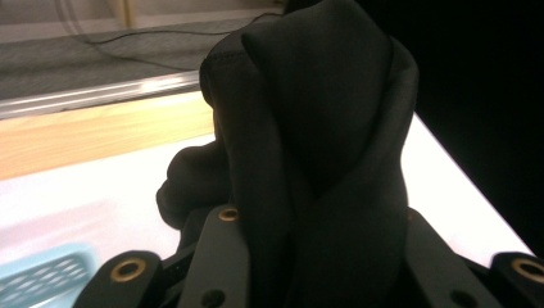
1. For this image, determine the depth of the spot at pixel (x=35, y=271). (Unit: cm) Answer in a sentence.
The camera sees the spot at pixel (x=35, y=271) at a depth of 21.5cm.
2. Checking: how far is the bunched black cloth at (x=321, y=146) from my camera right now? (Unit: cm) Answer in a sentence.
From the lens, the bunched black cloth at (x=321, y=146) is about 7.2cm away.
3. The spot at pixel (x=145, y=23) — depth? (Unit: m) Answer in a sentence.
Seen from the camera, the spot at pixel (x=145, y=23) lies at a depth of 1.482m.
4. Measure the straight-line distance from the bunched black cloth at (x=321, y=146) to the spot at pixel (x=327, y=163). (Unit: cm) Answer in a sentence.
The real-world distance between the bunched black cloth at (x=321, y=146) and the spot at pixel (x=327, y=163) is approximately 0.5cm.
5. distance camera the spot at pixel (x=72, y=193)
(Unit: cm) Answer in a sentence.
The distance between the lens and the spot at pixel (x=72, y=193) is 32.2cm.
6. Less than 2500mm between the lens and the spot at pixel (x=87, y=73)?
yep
